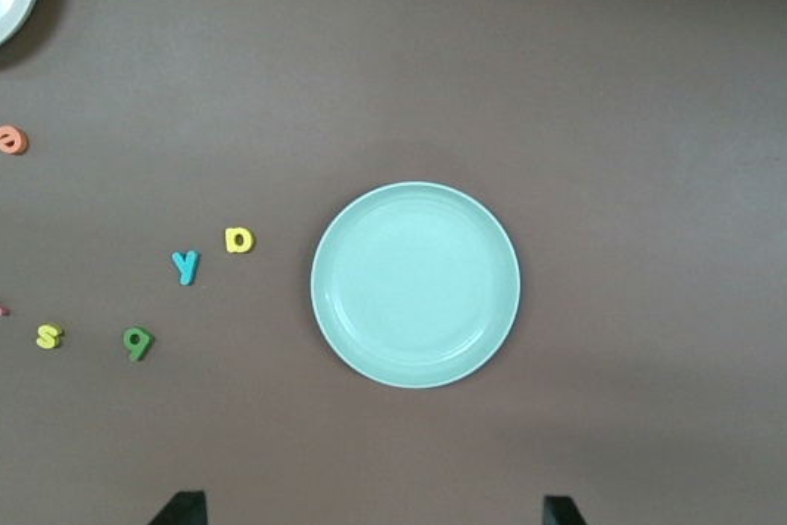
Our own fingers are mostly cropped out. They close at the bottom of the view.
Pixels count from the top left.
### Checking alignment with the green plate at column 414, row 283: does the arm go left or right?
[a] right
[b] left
a

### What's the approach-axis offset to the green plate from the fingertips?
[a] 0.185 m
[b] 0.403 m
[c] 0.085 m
b

